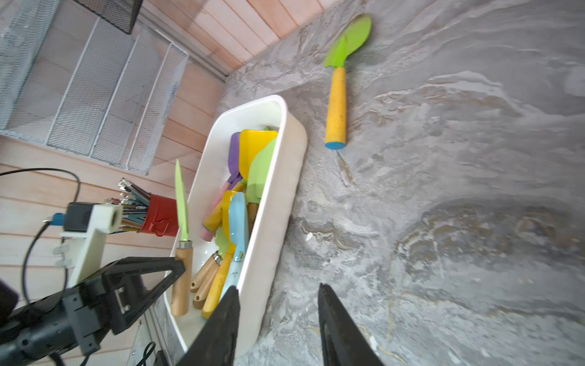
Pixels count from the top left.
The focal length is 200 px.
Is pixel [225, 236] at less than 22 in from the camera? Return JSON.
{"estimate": true}

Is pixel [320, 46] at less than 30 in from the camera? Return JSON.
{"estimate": true}

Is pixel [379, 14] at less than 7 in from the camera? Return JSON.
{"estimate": false}

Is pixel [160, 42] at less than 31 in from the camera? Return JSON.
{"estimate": true}

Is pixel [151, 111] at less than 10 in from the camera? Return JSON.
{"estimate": false}

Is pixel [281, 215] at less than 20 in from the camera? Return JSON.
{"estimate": true}

